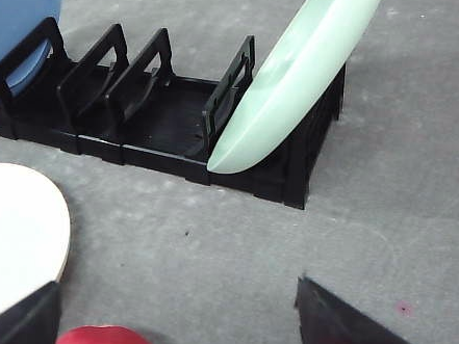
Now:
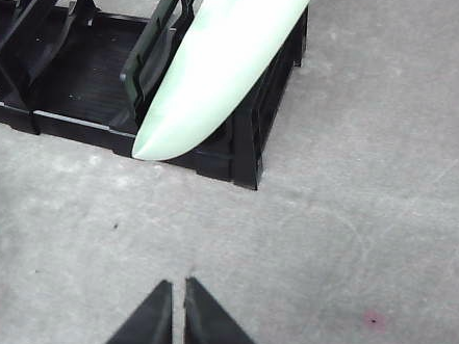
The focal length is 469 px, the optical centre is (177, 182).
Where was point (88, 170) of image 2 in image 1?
[164, 192]
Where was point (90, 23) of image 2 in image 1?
[167, 84]
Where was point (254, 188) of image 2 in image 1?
[301, 208]
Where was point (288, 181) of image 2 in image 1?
[330, 203]
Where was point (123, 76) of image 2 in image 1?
[204, 112]
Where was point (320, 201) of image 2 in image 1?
[357, 218]
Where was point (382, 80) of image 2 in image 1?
[406, 131]
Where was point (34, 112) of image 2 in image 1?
[123, 146]
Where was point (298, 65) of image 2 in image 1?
[336, 119]
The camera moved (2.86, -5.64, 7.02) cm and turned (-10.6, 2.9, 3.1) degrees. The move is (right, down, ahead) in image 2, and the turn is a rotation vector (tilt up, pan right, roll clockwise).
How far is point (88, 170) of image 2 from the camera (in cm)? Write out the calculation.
In image 1: (164, 192)
Lens distortion: small
Without the rotation = (164, 192) rotated by (10.6, -2.9, -3.1) degrees = (138, 106)
Disparity in y = 106 − 170 = -64 px
Pixels from centre = 106 − 182 = -76 px
Depth = (focal length × move down − pixels from centre × move ahead) ÷ disparity = (469 × (-5.64) − (-76) × 7.02) ÷ (-64) = (-2645.16 − (-533.52)) ÷ (-64) = -2111.64 ÷ (-64) = 33.0 cm
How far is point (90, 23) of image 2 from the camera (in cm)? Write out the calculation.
In image 1: (167, 84)
Lens distortion: small
Without the rotation = (167, 84) rotated by (10.6, -2.9, -3.1) degrees = (134, -10)
Disparity in x = 134 − 90 = 44 px
Pixels from centre = 134 − 177 = -43 px
Depth = (focal length × move right − pixels from centre × move ahead) ÷ disparity = (469 × 2.86 − (-43) × 7.02) ÷ 44 = (1341.34 − (-301.86)) ÷ 44 = 1643.2 ÷ 44 = 37.3 cm
